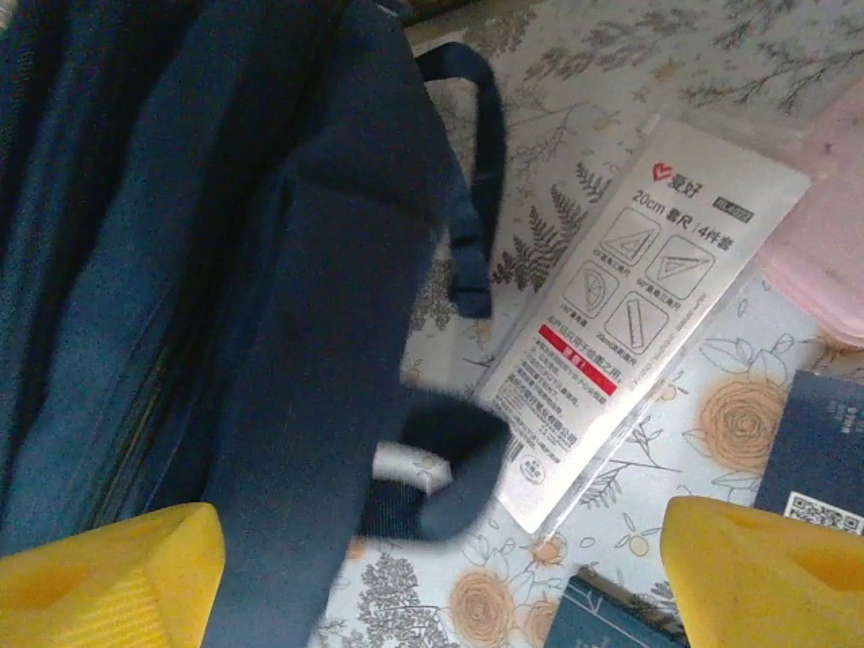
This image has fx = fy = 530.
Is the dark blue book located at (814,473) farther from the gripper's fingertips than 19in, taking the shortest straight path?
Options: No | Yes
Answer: No
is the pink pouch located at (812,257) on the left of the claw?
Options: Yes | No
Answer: No
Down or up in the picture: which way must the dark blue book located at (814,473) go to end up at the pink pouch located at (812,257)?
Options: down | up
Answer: up
